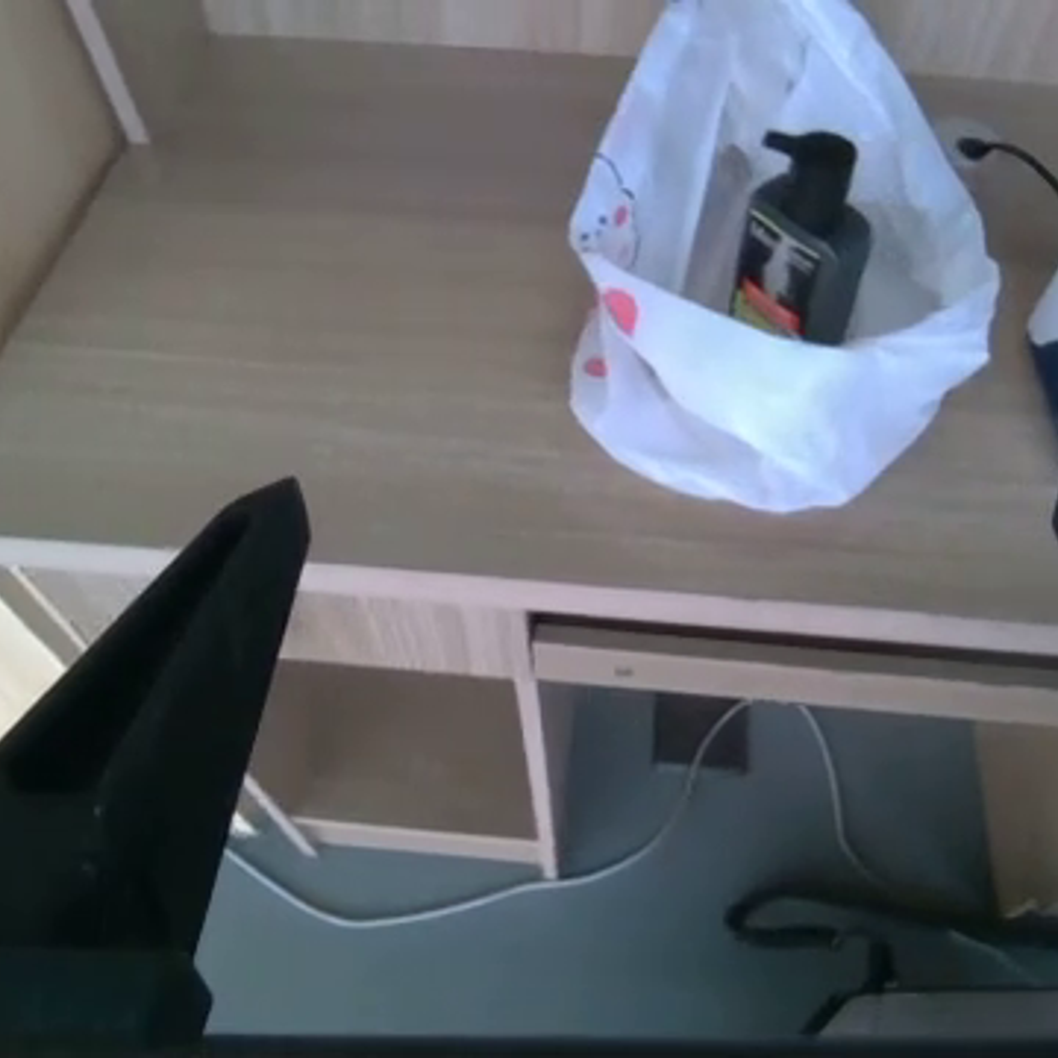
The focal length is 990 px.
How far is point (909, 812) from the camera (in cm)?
109.3
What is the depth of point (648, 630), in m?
0.56
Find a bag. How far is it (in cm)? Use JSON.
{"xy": [780, 412], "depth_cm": 43.6}
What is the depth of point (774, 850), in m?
1.07
